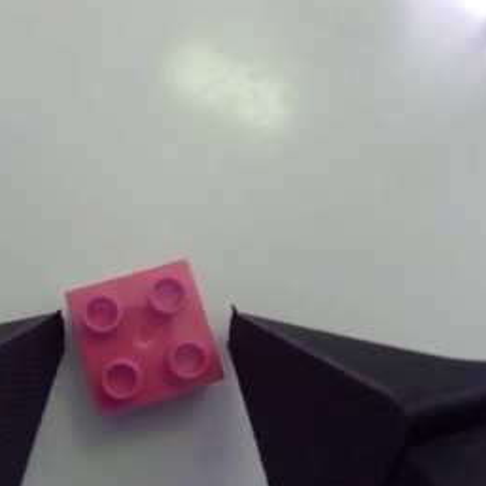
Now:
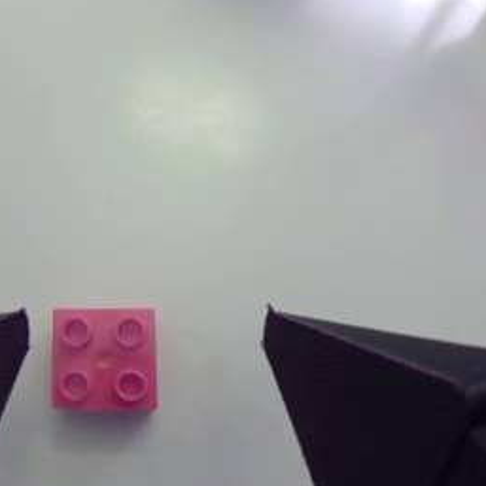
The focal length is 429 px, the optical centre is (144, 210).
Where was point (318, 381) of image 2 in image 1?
on the gripper
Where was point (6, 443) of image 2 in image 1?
hidden
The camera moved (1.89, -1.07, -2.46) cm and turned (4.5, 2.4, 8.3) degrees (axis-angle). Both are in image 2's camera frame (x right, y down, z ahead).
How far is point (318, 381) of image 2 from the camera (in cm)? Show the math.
Same point in image 1: it moves with the camera, so can't triangulate
Estimated depth ≈ 7.8 cm
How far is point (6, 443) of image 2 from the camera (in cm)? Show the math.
Same point in image 1: hidden, so can't triangulate
Estimated depth ≈ 12.7 cm
